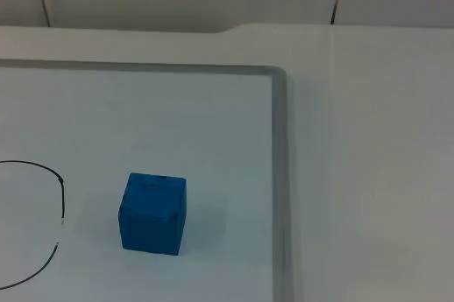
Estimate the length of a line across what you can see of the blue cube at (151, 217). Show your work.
Real span: about 6.8 cm
Edges: (148, 252), (156, 175)
Apparent span = sqrt((156 - 148)^2 + (252 - 175)^2) = 77 px
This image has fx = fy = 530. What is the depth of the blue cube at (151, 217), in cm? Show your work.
Depth = focal length * real span / apparent span = 530 * 6.8 / 77 = 46.8 cm
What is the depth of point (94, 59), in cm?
67.8
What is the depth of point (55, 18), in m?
0.771
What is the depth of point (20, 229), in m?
0.492
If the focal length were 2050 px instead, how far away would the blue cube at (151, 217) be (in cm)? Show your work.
Depth = focal length * real span / apparent span = 2050 * 6.8 / 77 = 181.0 cm
